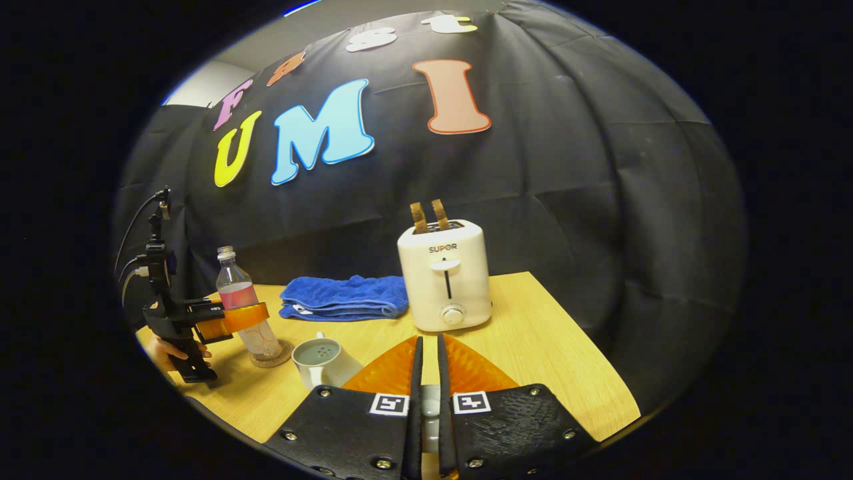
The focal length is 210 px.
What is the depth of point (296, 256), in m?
0.54
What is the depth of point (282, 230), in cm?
51.9
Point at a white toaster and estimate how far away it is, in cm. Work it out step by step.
Position in the image: (442, 254)
Edges: (404, 281), (487, 269)
Span in pixels = √((487 − 404)² + (281 − 269)²) = 84 px
Real span ≈ 11.4 cm
Depth = focal length × real span / span in pixels = 210 × 11.4 / 84 = 28.5 cm
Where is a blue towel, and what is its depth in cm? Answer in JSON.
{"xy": [318, 299], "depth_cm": 41.9}
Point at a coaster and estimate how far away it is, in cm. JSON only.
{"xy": [274, 362], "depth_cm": 21.0}
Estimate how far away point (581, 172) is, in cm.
36.1
